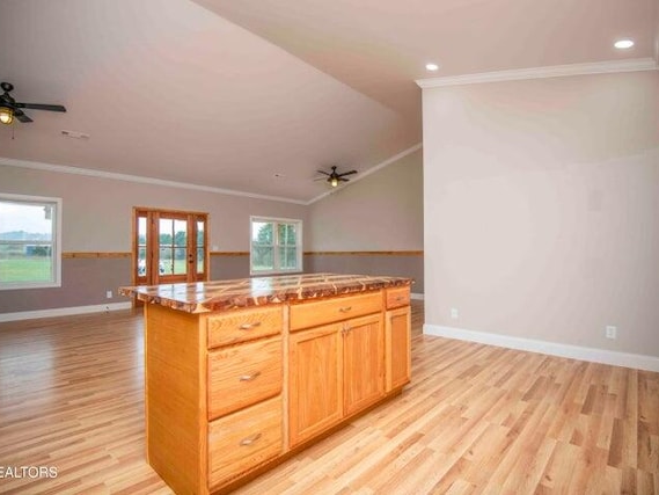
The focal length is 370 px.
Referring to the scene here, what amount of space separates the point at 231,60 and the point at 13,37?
6.63 ft

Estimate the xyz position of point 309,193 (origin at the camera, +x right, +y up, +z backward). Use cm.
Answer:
(-51, 139, -935)

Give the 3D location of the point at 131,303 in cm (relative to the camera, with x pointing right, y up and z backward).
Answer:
(-369, -103, -675)

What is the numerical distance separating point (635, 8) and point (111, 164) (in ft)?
22.3

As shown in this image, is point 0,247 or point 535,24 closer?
point 535,24

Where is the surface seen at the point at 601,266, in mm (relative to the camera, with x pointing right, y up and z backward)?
(2624, -178, -3579)

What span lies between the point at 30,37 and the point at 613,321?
20.2 ft

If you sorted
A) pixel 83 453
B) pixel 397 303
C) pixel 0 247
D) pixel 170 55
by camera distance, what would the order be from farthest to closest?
pixel 0 247, pixel 170 55, pixel 397 303, pixel 83 453

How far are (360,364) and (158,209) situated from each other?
6105mm

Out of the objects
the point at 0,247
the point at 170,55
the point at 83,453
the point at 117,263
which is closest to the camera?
the point at 83,453

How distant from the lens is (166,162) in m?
6.37

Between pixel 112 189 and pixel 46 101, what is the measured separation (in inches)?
90.5

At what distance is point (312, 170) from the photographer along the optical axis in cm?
803

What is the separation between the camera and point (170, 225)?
23.9ft

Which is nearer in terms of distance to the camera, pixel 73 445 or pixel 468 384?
pixel 73 445

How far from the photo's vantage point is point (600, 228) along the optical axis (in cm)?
358

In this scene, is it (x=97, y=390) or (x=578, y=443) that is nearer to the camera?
(x=578, y=443)

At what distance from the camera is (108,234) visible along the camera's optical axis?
21.0ft

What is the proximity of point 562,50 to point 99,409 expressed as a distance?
486cm

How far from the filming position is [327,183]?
352 inches

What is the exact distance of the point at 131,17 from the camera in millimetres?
3464

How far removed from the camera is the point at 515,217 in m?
4.04

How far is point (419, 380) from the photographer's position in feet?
10.0
